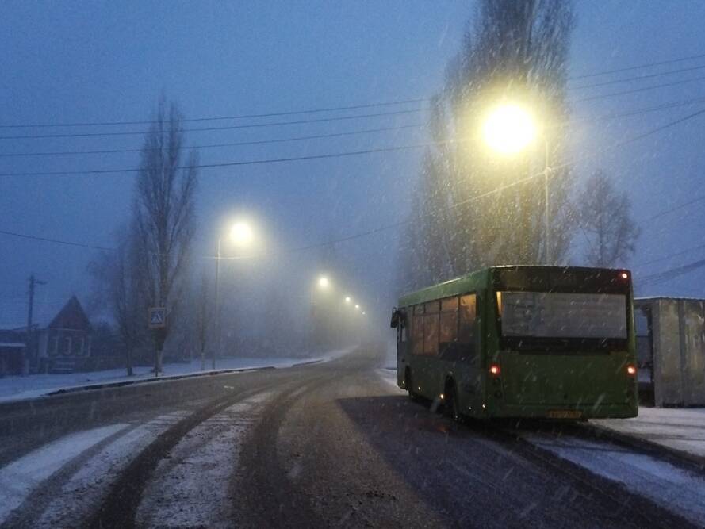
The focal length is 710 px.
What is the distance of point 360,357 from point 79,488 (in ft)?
200

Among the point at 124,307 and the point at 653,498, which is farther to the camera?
the point at 124,307

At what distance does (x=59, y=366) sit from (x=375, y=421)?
169ft

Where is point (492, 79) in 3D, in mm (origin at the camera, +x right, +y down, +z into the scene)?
(5483, -7214, 27554)

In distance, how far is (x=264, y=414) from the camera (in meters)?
14.9

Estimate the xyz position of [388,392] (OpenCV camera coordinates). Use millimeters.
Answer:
(1140, 3984, 22039)

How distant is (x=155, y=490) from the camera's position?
23.6ft

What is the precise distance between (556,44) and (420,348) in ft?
51.9

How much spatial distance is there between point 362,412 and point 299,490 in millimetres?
8207

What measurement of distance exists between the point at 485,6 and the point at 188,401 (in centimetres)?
1936

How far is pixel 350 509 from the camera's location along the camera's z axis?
645 cm

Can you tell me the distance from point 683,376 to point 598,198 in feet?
100

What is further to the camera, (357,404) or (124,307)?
(124,307)

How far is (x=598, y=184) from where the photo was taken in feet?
148

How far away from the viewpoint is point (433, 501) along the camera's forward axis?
6.74 m

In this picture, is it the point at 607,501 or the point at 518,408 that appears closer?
the point at 607,501

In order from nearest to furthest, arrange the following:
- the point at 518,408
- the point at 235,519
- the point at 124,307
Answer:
the point at 235,519
the point at 518,408
the point at 124,307

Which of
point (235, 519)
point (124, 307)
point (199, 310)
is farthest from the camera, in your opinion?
point (199, 310)

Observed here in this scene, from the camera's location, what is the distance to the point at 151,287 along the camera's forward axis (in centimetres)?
3745

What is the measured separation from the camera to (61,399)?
789 inches

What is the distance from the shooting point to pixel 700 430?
1182 cm

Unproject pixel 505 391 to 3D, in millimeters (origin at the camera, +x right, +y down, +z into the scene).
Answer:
(2436, 2019, 11224)

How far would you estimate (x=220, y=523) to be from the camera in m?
5.92
